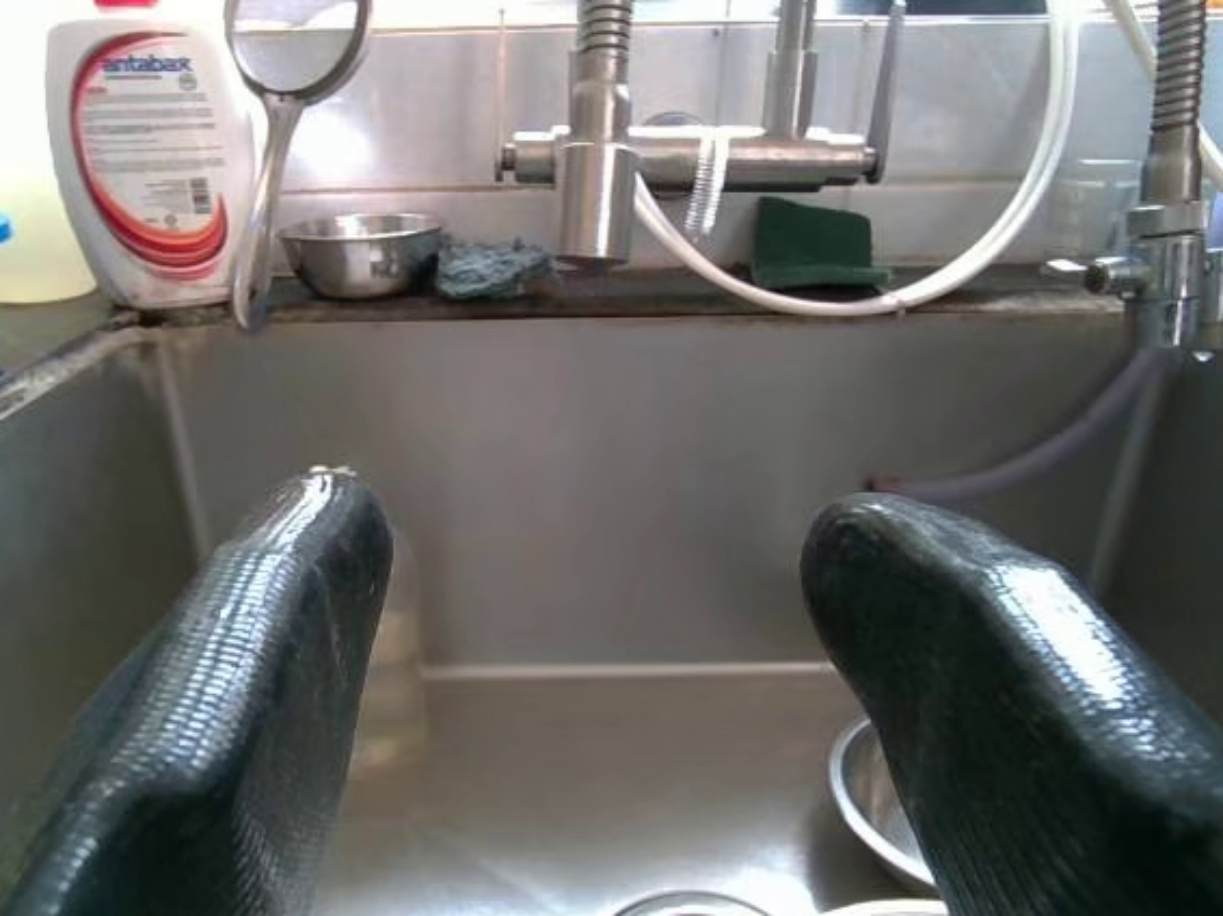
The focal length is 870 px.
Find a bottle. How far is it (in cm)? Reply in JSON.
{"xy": [145, 102], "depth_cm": 39.9}
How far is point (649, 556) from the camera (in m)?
0.489
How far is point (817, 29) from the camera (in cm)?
42.6
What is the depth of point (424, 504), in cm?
47.3
